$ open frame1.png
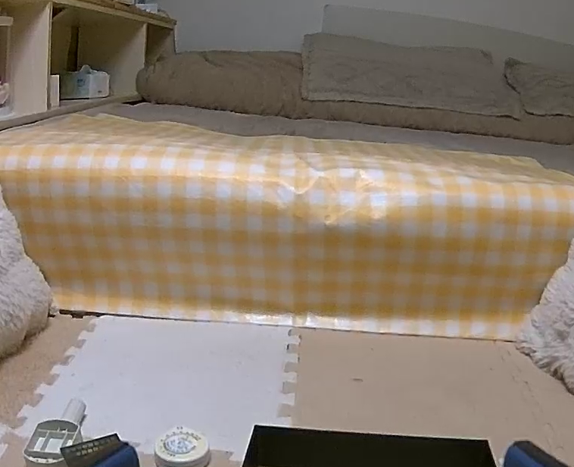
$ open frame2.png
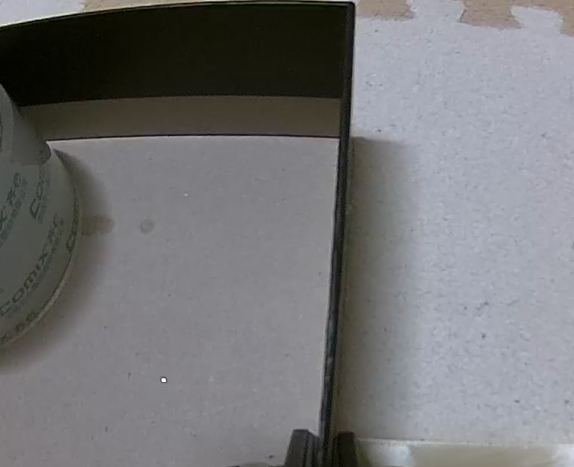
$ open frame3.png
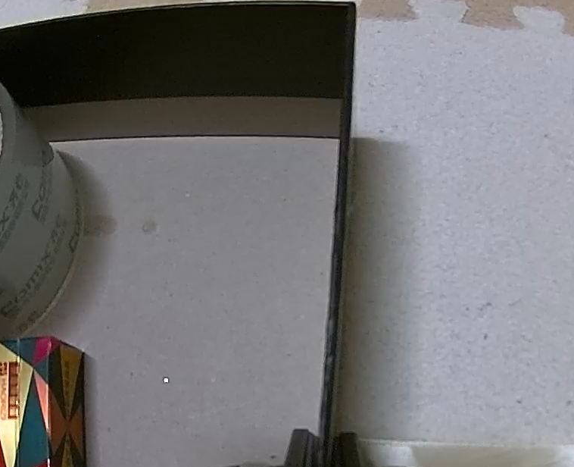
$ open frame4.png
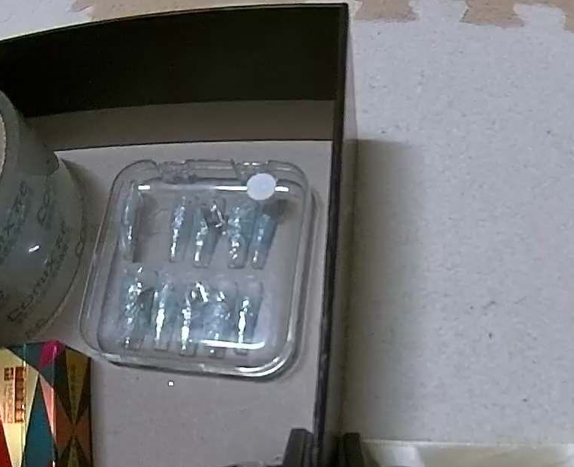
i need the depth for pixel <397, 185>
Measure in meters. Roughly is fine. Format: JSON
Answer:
{"estimate_m": 0.2}
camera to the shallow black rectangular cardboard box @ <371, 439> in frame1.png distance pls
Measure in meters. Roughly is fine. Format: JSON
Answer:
{"estimate_m": 0.4}
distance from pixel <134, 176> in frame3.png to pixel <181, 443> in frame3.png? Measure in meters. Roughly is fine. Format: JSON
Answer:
{"estimate_m": 0.1}
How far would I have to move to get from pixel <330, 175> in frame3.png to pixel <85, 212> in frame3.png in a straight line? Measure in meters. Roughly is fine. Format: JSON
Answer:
{"estimate_m": 0.1}
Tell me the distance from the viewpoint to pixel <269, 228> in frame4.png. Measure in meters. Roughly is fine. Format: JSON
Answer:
{"estimate_m": 0.2}
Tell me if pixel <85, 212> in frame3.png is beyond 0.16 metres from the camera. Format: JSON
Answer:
{"estimate": true}
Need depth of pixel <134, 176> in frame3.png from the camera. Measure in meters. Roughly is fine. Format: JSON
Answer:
{"estimate_m": 0.2}
